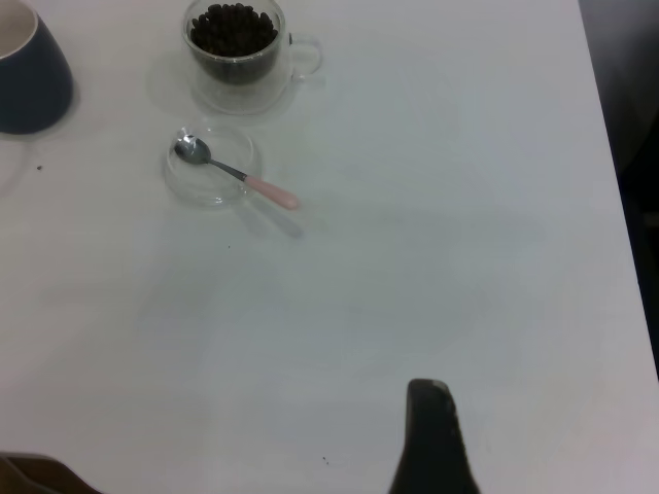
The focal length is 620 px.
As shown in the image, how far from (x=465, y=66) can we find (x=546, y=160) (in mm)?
130

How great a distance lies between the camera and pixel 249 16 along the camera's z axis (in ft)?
1.822

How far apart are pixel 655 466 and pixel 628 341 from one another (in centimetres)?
9.4

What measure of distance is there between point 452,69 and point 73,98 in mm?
366

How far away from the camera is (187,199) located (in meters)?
0.544

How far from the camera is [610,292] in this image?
510 millimetres

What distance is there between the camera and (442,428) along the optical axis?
103 millimetres

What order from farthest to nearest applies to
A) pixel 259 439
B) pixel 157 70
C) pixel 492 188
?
1. pixel 157 70
2. pixel 492 188
3. pixel 259 439

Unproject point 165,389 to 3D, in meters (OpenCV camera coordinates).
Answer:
(-0.117, 0.101, 0.465)

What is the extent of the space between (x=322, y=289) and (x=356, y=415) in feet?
0.341

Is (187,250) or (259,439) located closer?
(259,439)

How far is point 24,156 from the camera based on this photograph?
562mm

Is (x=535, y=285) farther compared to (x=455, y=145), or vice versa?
(x=455, y=145)

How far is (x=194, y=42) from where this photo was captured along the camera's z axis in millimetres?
541

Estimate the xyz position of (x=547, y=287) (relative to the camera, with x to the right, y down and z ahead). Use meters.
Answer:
(0.181, 0.028, 0.512)

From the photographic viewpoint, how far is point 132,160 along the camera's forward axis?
0.563 m

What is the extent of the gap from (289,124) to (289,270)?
0.506ft

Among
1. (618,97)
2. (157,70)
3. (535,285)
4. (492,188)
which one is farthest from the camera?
(618,97)

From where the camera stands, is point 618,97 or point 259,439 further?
point 618,97

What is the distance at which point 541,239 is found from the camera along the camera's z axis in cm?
53.3

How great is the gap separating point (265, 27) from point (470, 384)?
1.140ft

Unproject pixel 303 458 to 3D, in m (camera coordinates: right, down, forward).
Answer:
(-0.015, 0.145, 0.444)

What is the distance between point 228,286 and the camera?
0.505 m
